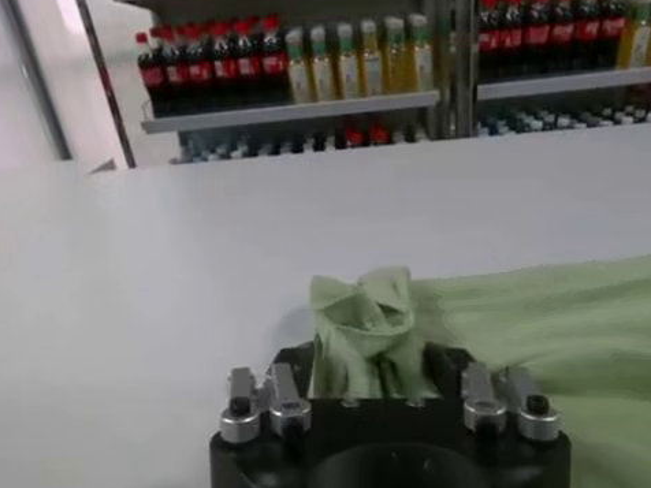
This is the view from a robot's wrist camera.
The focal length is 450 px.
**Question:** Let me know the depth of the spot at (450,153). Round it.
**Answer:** About 21 in.

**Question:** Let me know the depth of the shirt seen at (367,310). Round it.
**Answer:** About 10 in.

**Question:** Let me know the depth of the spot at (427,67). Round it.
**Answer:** About 50 in.

